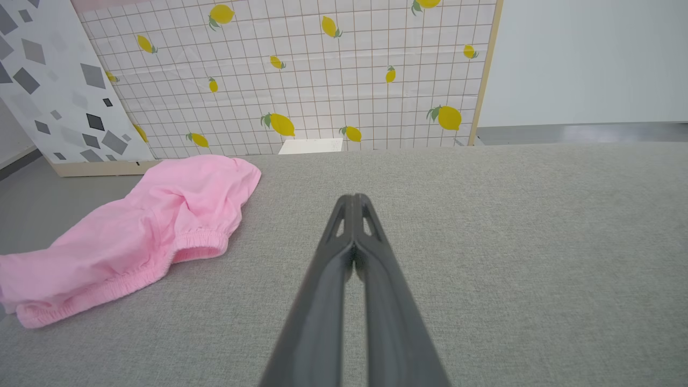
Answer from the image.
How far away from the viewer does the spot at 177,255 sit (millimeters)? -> 260 millimeters
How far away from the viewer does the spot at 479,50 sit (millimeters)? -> 754 millimeters
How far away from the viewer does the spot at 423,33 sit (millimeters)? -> 739 millimeters
